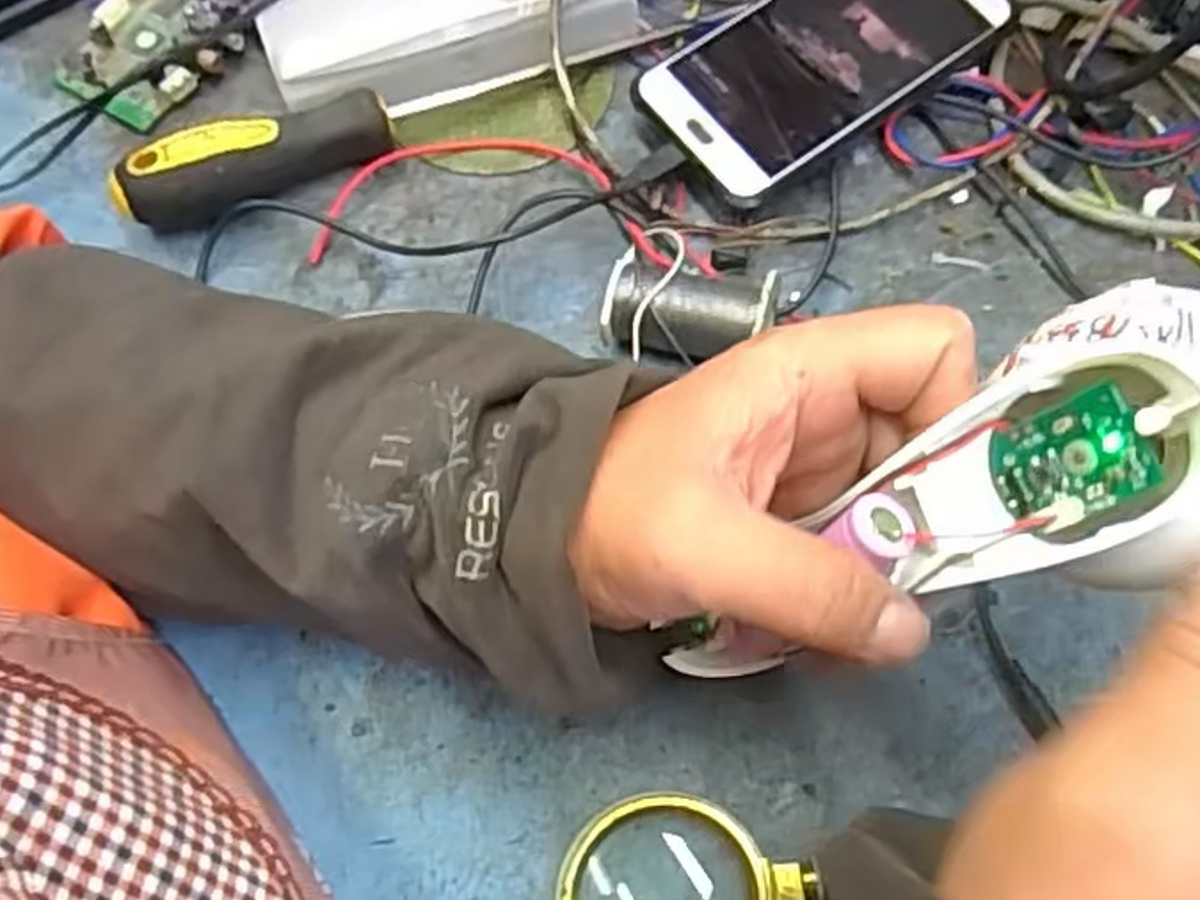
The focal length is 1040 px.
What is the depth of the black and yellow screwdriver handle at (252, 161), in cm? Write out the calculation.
Endpoints: (120, 207), (381, 102)
True span: about 11.3 cm
Span in pixels = sqrt((381 - 120)^2 + (207 - 102)^2) = 281 px
Distance from the camera = focal length * true span / span in pixels = 1040 * 11.3 / 281 = 41.8 cm
